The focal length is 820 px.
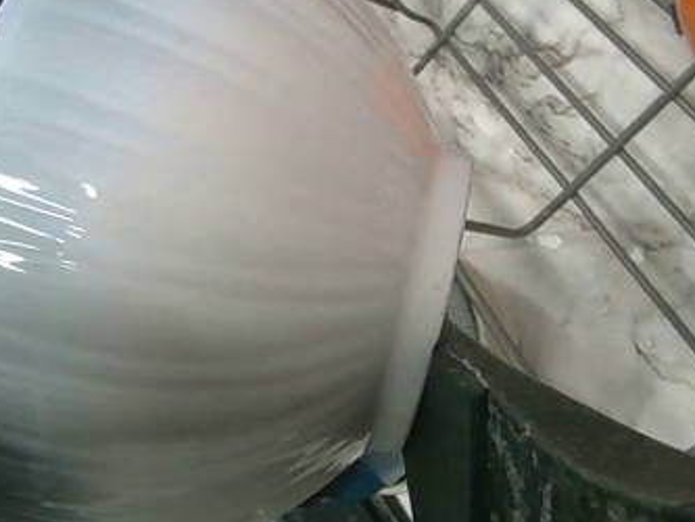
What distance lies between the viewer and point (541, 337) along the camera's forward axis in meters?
0.40

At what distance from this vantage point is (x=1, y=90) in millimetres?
94

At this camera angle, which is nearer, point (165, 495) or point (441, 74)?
point (165, 495)

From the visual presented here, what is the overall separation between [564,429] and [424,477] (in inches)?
1.53

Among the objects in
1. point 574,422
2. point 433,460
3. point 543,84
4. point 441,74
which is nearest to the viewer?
point 574,422

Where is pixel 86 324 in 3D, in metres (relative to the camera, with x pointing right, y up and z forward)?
(-0.031, -0.008, 0.094)

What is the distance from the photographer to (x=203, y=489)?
11.1 centimetres

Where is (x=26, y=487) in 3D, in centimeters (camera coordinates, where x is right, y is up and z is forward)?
(-4.1, -2.9, 10.3)

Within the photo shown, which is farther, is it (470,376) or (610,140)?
(610,140)

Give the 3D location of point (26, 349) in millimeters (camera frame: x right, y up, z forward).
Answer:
(-38, -11, 94)

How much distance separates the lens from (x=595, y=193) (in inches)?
15.18

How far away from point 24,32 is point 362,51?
4.8 cm

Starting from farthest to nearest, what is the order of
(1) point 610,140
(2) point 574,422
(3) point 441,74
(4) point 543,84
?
(3) point 441,74 → (4) point 543,84 → (1) point 610,140 → (2) point 574,422

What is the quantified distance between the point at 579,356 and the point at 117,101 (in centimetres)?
32.0

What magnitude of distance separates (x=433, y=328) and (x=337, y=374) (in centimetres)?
1.6

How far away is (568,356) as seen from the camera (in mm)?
386

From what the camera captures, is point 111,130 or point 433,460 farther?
point 433,460

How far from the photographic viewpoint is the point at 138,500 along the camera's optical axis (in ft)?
0.35

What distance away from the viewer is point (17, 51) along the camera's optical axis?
9.6 centimetres

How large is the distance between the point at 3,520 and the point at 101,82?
0.06 m

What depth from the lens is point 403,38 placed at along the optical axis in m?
0.48

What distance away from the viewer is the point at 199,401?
10.3 cm
